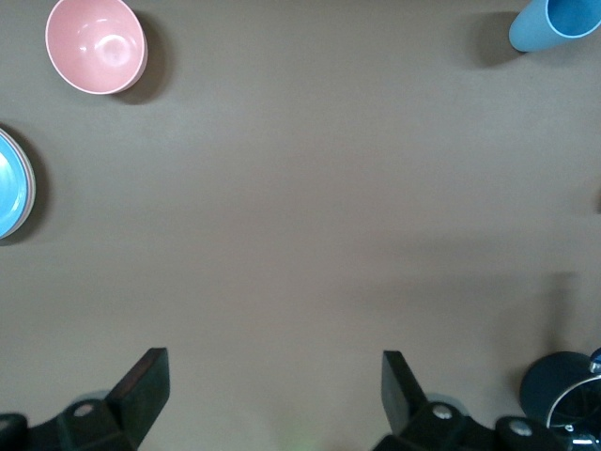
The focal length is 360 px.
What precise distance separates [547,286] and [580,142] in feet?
0.789

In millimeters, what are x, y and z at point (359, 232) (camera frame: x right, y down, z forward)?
(92, 9, 598)

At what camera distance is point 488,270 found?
61.0 cm

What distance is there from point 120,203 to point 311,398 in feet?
1.550

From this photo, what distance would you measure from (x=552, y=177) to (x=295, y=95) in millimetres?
433

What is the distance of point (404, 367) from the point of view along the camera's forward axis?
13.2 centimetres

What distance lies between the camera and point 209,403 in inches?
25.81

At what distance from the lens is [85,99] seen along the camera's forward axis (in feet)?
1.836

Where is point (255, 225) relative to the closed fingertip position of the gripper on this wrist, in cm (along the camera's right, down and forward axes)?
(-6.6, -6.1, 43.1)

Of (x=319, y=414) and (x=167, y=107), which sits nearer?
(x=167, y=107)

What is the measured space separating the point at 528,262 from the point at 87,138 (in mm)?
748

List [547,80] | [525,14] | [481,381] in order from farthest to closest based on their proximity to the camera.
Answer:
[481,381], [547,80], [525,14]

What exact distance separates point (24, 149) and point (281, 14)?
0.456 meters

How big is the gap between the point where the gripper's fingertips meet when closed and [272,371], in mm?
520

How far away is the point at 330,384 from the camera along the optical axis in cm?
64.9

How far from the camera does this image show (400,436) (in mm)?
91

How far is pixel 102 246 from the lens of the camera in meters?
0.602

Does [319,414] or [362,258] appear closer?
[362,258]

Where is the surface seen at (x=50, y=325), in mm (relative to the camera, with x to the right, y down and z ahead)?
(-441, 172, 628)

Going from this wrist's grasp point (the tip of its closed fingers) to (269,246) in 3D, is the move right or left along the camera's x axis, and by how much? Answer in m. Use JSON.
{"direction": "left", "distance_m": 0.045}

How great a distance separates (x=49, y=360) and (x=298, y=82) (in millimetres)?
644

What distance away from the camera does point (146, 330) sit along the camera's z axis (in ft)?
2.066

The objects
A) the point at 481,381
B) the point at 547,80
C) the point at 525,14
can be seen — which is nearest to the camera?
the point at 525,14

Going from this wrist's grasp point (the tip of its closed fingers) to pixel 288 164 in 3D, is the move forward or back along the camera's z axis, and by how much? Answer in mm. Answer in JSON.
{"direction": "forward", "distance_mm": 413}

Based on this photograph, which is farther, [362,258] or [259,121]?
[362,258]

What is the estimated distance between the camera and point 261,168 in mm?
578

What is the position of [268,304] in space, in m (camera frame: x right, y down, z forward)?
(-0.059, 0.133, 0.620)
